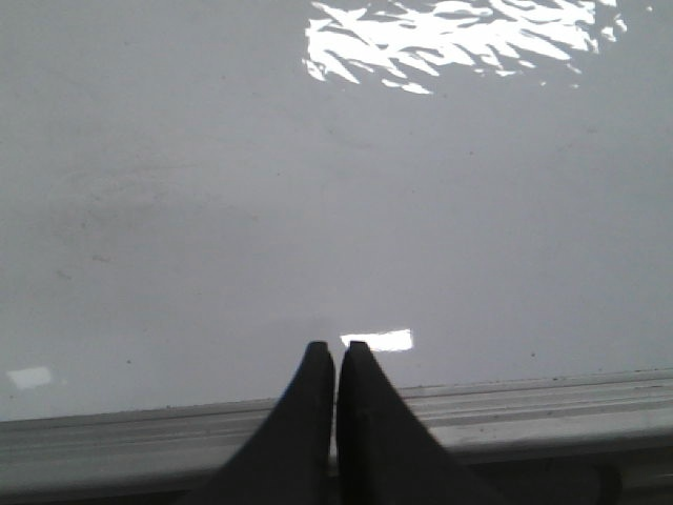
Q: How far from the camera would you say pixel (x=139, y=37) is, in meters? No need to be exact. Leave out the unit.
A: 0.17
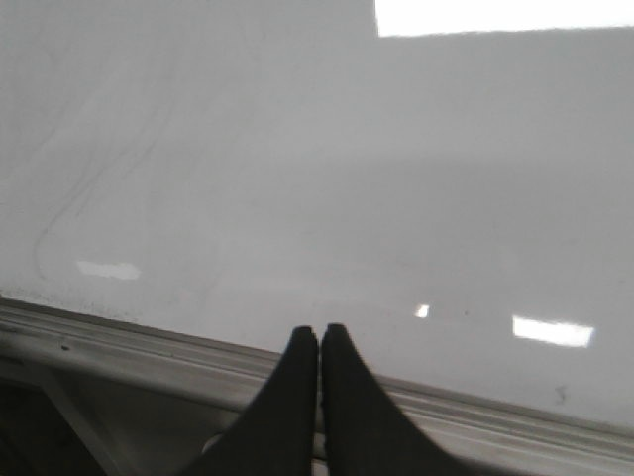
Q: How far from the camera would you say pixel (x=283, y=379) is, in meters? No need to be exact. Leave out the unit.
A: 0.09
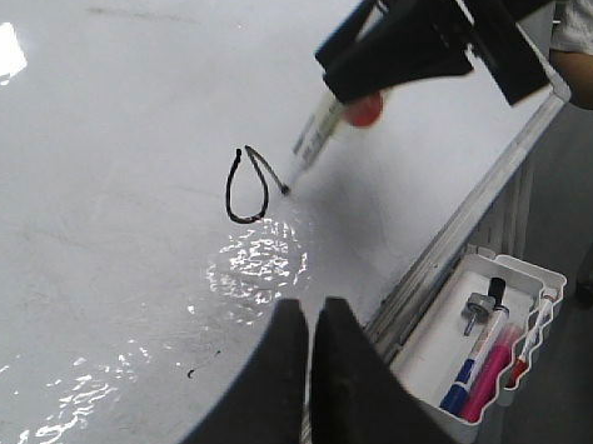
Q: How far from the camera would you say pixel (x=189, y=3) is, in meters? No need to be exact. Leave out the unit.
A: 0.39
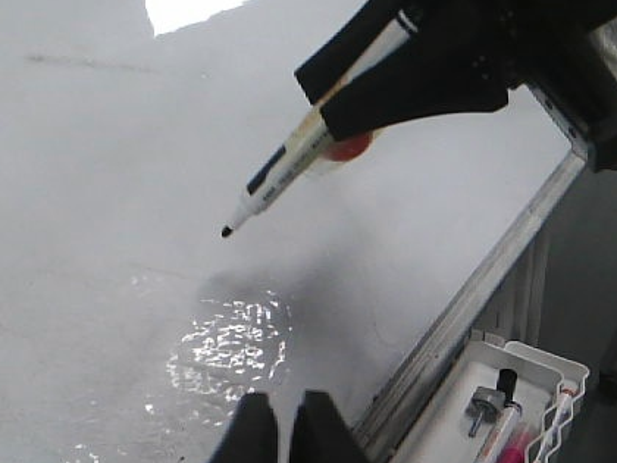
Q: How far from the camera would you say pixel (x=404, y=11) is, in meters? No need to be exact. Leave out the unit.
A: 0.28
